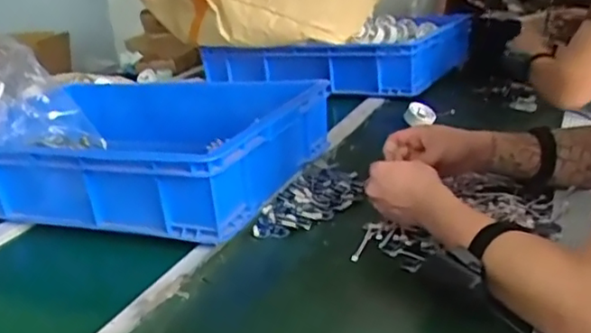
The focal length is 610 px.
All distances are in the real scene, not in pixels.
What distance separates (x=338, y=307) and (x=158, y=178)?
27.9cm

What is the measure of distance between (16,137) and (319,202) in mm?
553

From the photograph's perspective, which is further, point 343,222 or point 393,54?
point 393,54

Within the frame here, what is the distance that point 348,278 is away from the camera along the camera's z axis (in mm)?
680

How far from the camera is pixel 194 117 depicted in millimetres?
1186

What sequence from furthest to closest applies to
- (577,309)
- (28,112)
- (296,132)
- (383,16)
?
(383,16)
(28,112)
(296,132)
(577,309)

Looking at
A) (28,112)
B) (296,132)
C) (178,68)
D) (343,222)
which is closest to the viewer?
(343,222)

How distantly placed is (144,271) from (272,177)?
229mm

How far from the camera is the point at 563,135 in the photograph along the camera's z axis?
2.900 ft

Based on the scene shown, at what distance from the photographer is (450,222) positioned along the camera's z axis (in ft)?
2.207

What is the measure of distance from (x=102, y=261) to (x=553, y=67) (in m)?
0.897

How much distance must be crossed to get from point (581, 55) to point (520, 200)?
0.447 meters

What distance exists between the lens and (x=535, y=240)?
1.842 ft

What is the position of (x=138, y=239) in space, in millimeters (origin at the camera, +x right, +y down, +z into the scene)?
(-212, 98, 804)

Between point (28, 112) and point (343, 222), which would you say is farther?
point (28, 112)

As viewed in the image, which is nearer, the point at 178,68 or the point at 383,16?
the point at 383,16

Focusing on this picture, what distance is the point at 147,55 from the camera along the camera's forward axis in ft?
6.921

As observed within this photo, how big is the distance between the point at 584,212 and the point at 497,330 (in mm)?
337

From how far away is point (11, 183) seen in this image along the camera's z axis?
86.3 centimetres

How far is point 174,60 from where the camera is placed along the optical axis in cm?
202.2

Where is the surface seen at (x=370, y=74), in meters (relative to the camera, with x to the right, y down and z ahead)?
(0.165, -0.204, 1.376)

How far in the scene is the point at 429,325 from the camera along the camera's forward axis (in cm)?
59.2

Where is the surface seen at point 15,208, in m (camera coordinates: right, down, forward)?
(-0.421, 0.062, 0.888)
